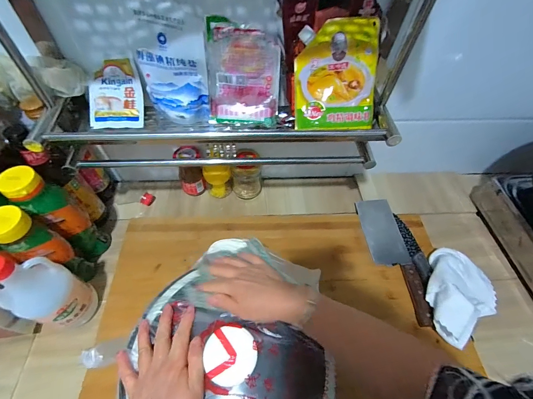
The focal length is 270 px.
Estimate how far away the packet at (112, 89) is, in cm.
47.0
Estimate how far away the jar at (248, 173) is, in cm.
66.8
